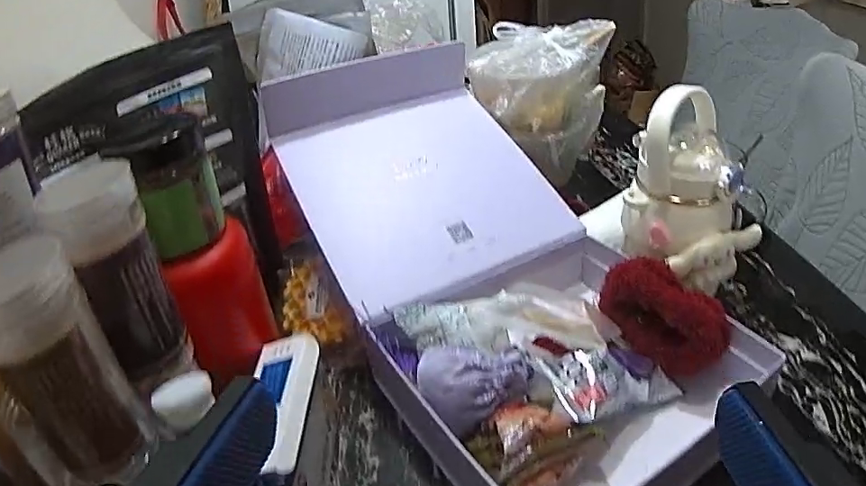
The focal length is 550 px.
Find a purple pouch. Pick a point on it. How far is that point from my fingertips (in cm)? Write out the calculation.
Where the fingertips would meet: pixel (489, 367), depth ≈ 13.1 cm
Purple pouch: pixel (471, 381), depth ≈ 34.0 cm
Forward = object depth − fingertip depth = 34.0 − 13.1 = 20.9 cm
Right of the fingertips ≈ -1.2 cm
Down from the fingertips ≈ 6.5 cm
Distance = √(forward² + right² + down²) = √(20.9² + (-1.2)² + 6.5²) = 21.9 cm
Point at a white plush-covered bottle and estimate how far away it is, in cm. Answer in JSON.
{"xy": [683, 192], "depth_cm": 41.5}
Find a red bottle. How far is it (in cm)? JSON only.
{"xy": [219, 291], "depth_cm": 32.0}
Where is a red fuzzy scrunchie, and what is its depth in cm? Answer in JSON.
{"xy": [665, 318], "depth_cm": 37.6}
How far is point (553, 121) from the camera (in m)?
0.638
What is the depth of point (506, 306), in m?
0.390
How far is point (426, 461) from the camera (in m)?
0.359
